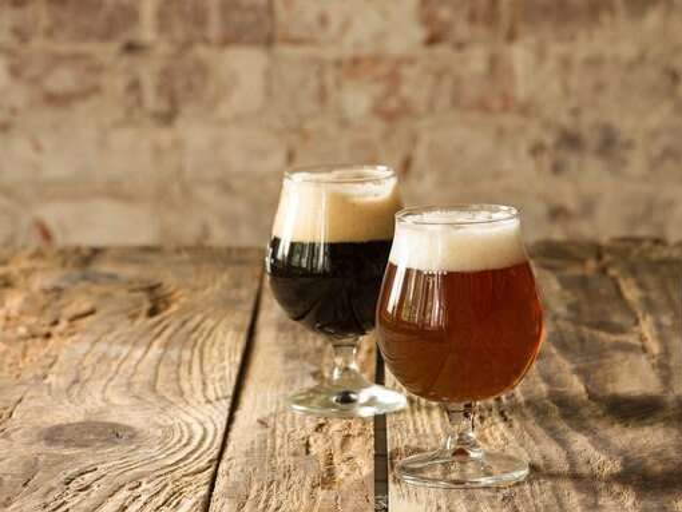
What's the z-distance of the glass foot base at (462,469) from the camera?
116 cm.
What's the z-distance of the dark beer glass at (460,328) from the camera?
114 cm.
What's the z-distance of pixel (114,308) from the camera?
162 cm.
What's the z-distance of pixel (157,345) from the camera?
149 cm.
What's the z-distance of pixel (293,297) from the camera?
131 cm.
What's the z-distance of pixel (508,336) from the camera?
115 cm.
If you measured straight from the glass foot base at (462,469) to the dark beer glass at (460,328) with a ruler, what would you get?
9 cm.
